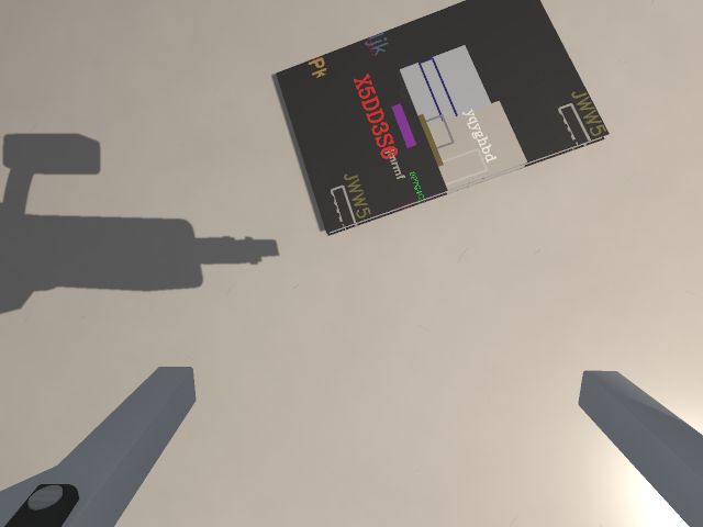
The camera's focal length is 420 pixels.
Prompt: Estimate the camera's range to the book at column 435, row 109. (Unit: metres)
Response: 0.343

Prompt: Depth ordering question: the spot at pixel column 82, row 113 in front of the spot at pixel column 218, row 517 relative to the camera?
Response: No

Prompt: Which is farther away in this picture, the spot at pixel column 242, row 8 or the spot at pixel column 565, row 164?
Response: spot at pixel column 242, row 8

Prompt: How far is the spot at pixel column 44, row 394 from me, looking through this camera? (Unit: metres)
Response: 0.353

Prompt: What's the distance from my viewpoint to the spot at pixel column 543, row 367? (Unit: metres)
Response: 0.302

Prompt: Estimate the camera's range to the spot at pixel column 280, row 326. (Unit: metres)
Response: 0.335

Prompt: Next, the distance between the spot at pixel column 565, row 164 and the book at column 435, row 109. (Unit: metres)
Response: 0.112

